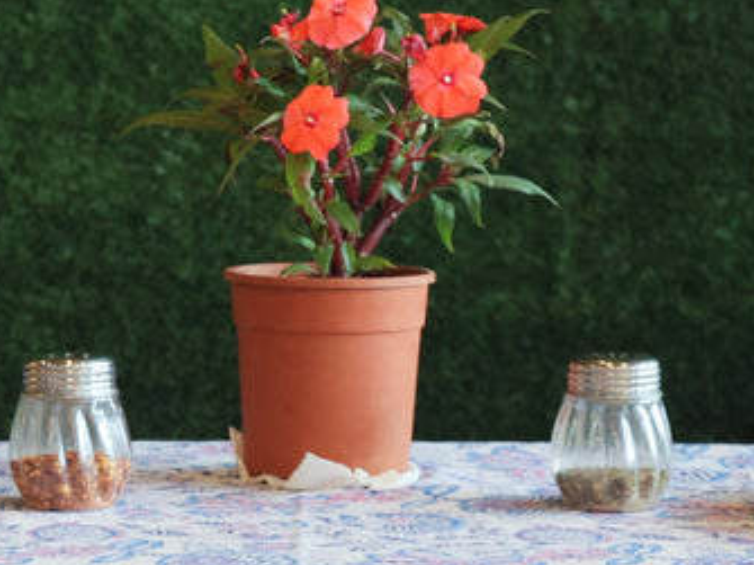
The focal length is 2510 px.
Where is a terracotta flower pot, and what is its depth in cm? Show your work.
Position in the image: (327, 365)
Opposite edges: (320, 455), (334, 280)
Size in pixels = sqrt((334 - 320)^2 + (455 - 280)^2) = 176 px
True size: about 12.0 cm
Depth = focal length * true size / size in pixels = 2510 * 12.0 / 176 = 171.1 cm
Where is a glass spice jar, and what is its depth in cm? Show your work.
Position in the image: (613, 435)
Opposite edges: (608, 509), (617, 354)
Size in pixels = sqrt((617 - 608)^2 + (509 - 354)^2) = 155 px
True size: about 10.1 cm
Depth = focal length * true size / size in pixels = 2510 * 10.1 / 155 = 163.6 cm
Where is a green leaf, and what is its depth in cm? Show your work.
Position in the image: (514, 185)
Opposite edges: (473, 176), (557, 201)
Size in pixels = sqrt((557 - 473)^2 + (201 - 176)^2) = 88 px
True size: about 5.9 cm
Depth = focal length * true size / size in pixels = 2510 * 5.9 / 88 = 168.3 cm
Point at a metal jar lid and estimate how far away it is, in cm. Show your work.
Position in the image: (70, 379)
Opposite edges: (25, 377), (115, 379)
Size in pixels = sqrt((115 - 25)^2 + (379 - 377)^2) = 90 px
True size: about 5.8 cm
Depth = focal length * true size / size in pixels = 2510 * 5.8 / 90 = 161.8 cm
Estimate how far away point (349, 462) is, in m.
1.729
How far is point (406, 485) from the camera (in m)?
1.727
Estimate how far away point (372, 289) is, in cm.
168.6
